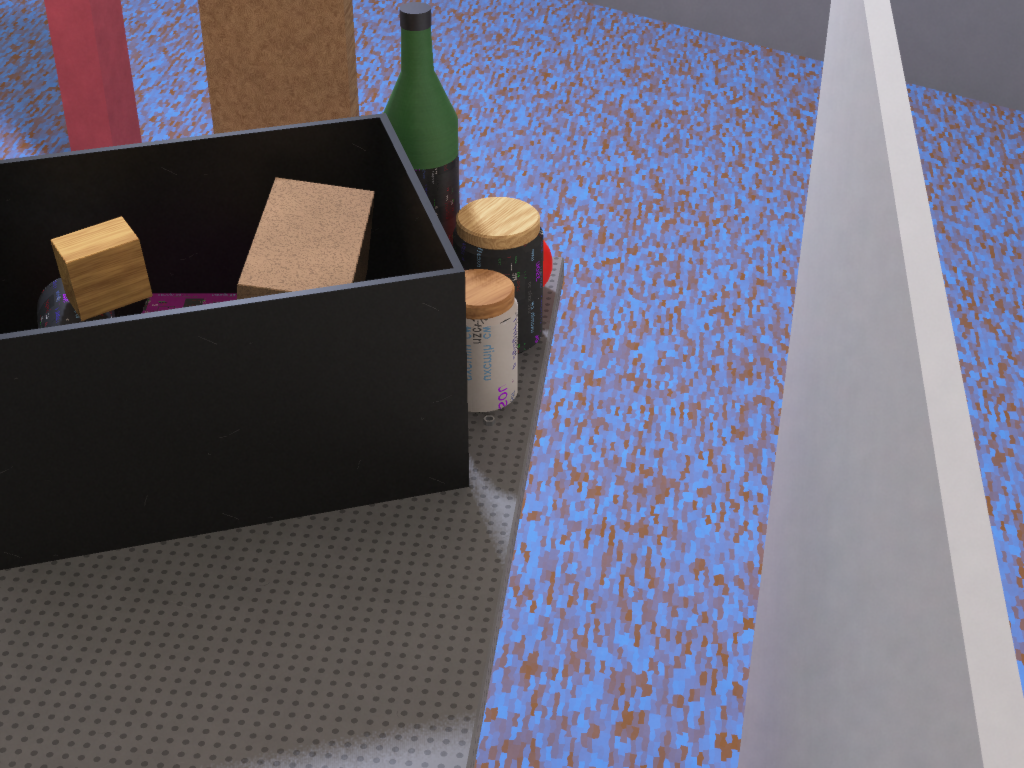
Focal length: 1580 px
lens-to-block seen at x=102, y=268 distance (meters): 1.31
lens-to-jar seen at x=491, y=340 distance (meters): 1.42
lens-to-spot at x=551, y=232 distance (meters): 3.60
